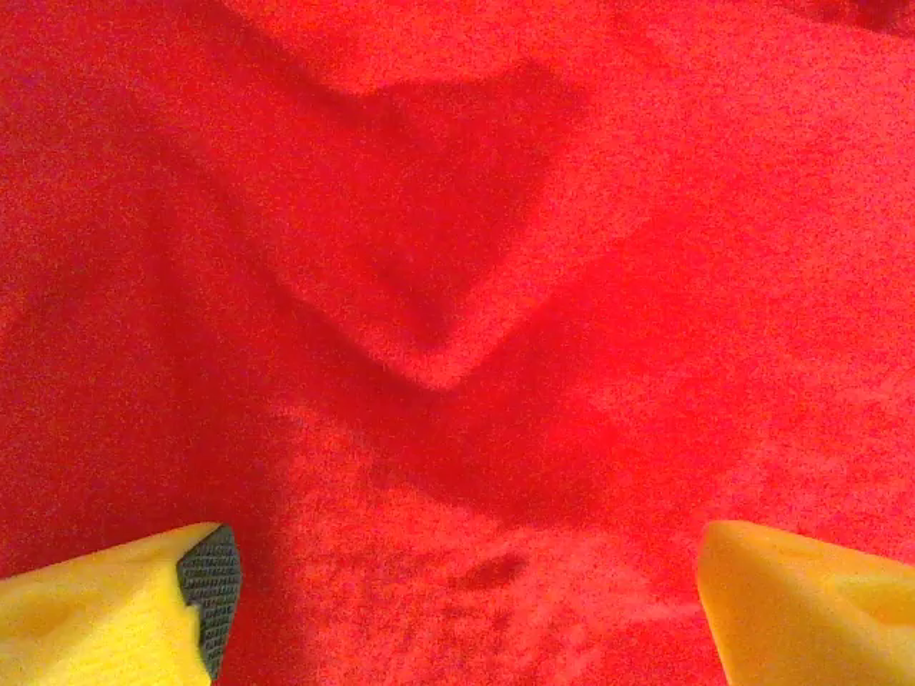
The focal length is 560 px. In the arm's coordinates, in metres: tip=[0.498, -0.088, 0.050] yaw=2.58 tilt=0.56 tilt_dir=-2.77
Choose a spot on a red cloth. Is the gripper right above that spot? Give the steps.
Red cloth: at (582, 257)
Going straight down, the gripper lands at: (426, 509)
Error right in the picture ≈ 0.036 m
Error up in the picture ≈ 0.053 m
Picture right, in the arm's axes = (cos(yaw), sin(yaw)) = (cos(2.58), sin(2.58)) = (-0.846, 0.533)
Picture up, in the arm's axes = (-sin(yaw), cos(yaw)) = (-0.533, -0.846)
Move = error right × picture right + error up × picture up = 0.036 × (-0.846, 0.533) + 0.053 × (-0.533, -0.846) = (-0.059, -0.026) m
New position = tip + move = (0.498, -0.088) + (-0.059, -0.026) = (0.439, -0.114) m
Distance to move = √((-0.059)² + (-0.026)²) = 0.064 m
Lined up (within 0.02 m)? 0.064 ≥ 0.02, so no
